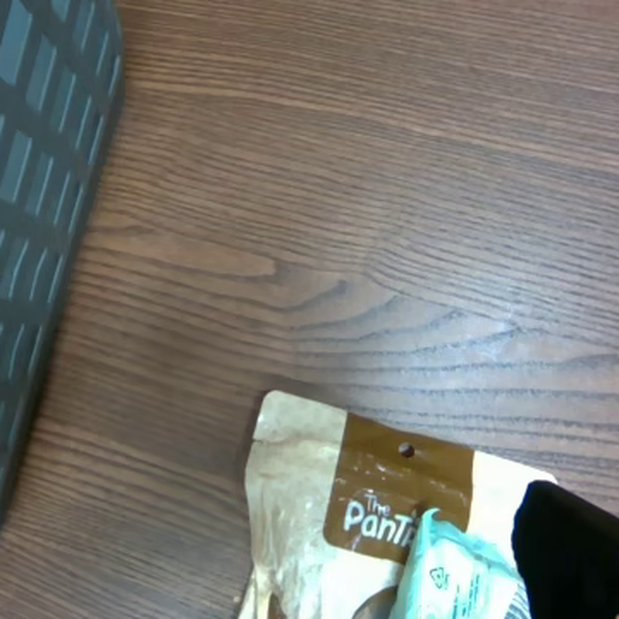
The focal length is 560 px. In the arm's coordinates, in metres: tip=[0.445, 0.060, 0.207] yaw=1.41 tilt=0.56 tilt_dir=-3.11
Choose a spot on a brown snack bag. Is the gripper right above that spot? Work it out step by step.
Brown snack bag: pixel (348, 475)
Going straight down, the gripper lands at: (279, 412)
Error right in the picture ≈ 0.034 m
Error up in the picture ≈ -0.029 m
Picture right, in the arm's axes = (cos(yaw), sin(yaw)) = (cos(1.41), sin(1.41)) = (0.160, 0.987)
Picture up, in the arm's axes = (-sin(yaw), cos(yaw)) = (-0.987, 0.160)
Move = error right × picture right + error up × picture up = 0.034 × (0.160, 0.987) + (-0.029) × (-0.987, 0.160) = (0.034, 0.029) m
Goal = tip + move = (0.445, 0.060) + (0.034, 0.029) = (0.479, 0.089) m
Distance to move = √(0.034² + 0.029²) = 0.045 m
Lined up (within 0.02 m)? 0.045 ≥ 0.02, so no
